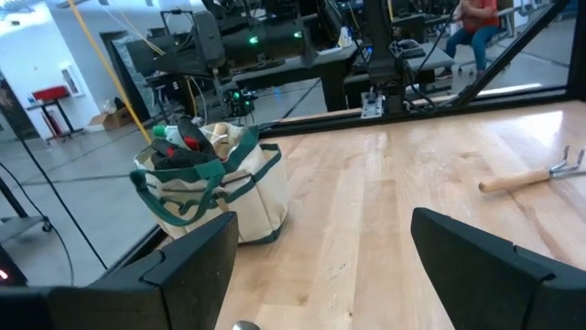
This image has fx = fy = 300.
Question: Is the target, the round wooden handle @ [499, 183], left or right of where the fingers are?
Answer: right

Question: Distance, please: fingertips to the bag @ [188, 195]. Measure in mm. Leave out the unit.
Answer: 249

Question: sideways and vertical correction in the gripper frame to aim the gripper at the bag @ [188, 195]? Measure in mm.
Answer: left 128, down 83

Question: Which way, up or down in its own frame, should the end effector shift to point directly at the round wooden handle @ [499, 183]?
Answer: down

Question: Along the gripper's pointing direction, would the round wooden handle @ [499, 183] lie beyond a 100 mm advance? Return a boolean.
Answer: true

